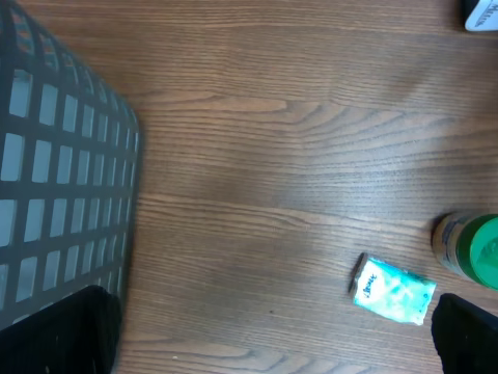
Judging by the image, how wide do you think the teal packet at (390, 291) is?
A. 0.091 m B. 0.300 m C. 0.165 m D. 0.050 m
D
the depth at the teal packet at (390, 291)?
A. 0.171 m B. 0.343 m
B
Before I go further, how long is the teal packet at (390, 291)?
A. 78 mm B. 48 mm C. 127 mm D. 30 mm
A
